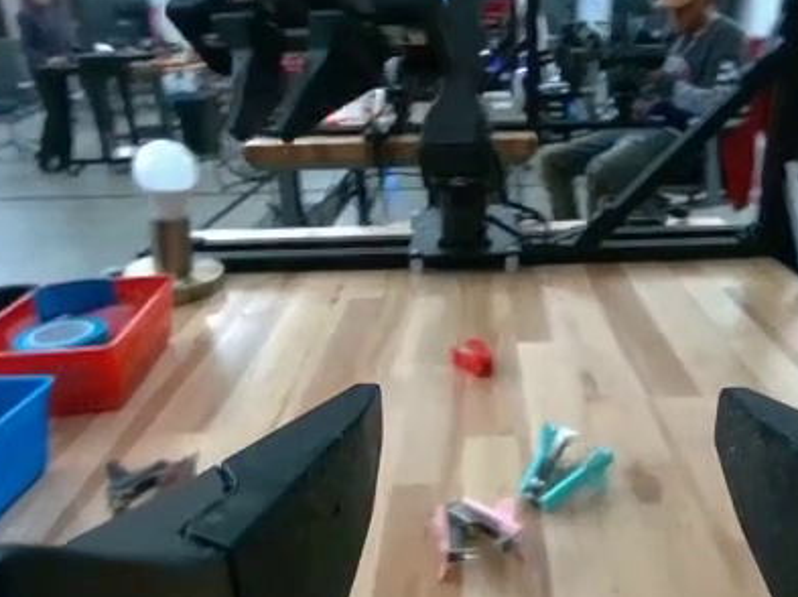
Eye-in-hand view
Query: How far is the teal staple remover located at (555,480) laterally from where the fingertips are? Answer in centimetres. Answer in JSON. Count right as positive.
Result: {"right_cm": 2.5}
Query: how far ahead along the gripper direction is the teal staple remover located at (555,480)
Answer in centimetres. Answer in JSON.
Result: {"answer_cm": 23.9}
